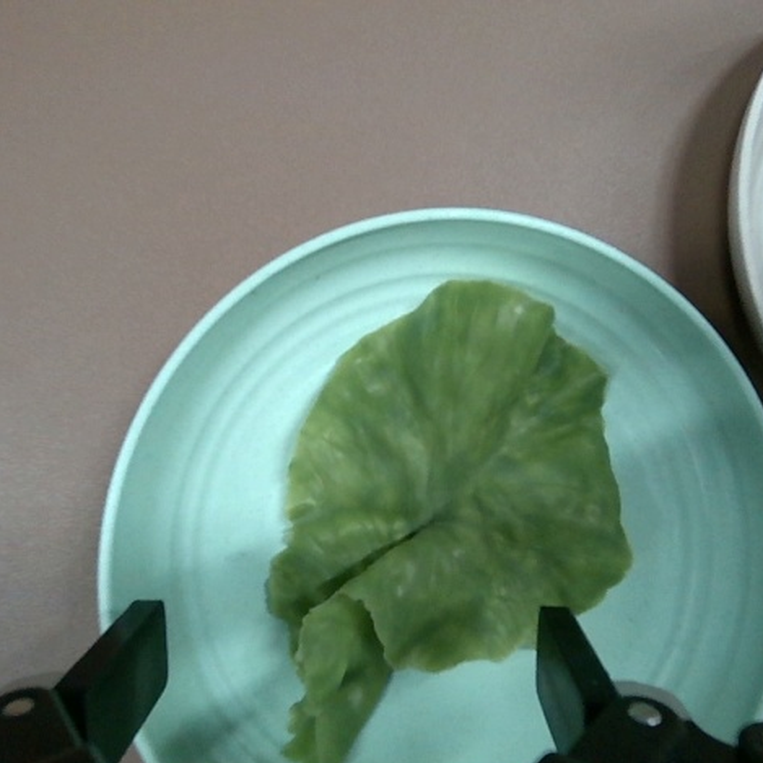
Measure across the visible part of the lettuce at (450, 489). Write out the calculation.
True span ≈ 12.4 cm
Endpoints: (270, 609), (605, 386)
Span in pixels = √((605 − 270)² + (609 − 386)²) = 402 px
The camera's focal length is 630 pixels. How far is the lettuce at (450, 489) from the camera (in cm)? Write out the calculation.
Depth = focal length × true span ÷ span in pixels = 630 × 12.4 ÷ 402 = 19.4 cm
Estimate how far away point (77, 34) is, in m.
0.19
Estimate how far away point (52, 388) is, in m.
0.19
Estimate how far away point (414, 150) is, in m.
0.21
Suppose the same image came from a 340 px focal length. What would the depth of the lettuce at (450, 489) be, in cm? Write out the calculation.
Depth = focal length × true span ÷ span in pixels = 340 × 12.4 ÷ 402 = 10.5 cm
